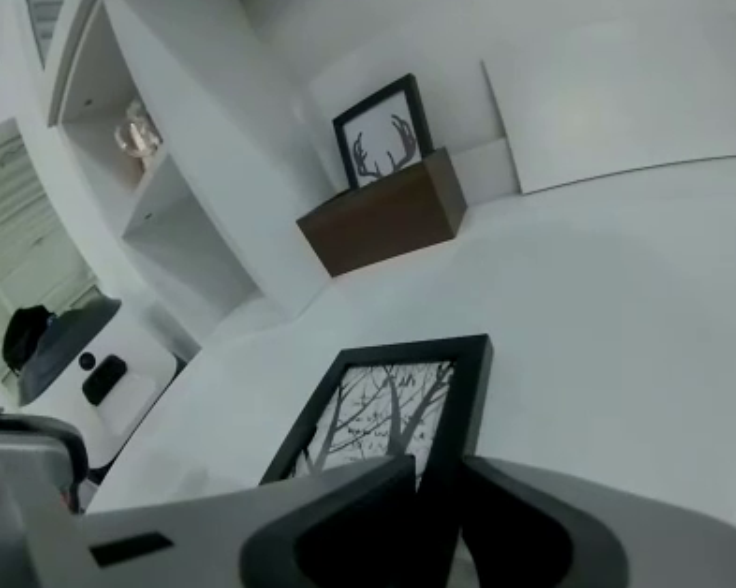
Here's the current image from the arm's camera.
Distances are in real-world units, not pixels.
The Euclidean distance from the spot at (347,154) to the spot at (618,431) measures 48 cm.
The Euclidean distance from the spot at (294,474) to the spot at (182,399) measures 32 cm.
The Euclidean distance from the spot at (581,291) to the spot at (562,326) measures 4 cm.
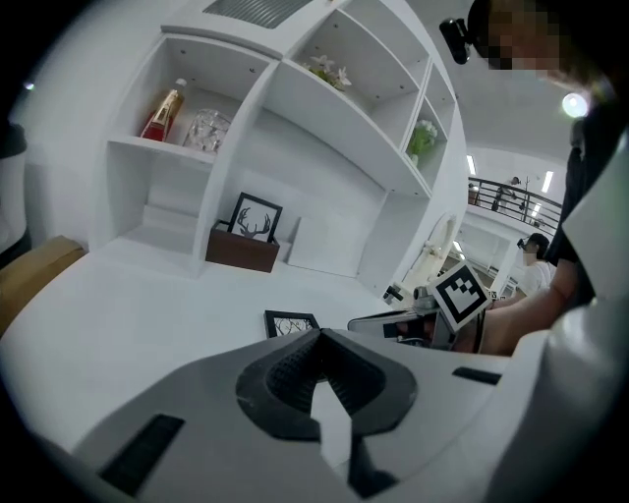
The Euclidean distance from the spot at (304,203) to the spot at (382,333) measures 51 cm.
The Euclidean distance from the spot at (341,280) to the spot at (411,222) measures 41 cm.
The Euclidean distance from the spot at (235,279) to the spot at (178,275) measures 14 cm.
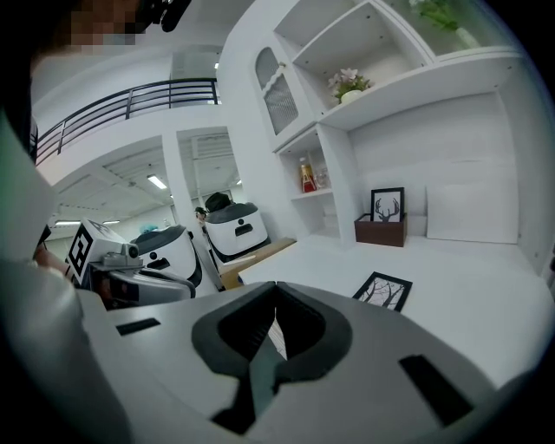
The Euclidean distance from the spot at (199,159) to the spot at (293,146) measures 305 cm.
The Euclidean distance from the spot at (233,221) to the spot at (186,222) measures 91 cm.
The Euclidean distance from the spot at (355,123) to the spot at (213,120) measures 214 cm.
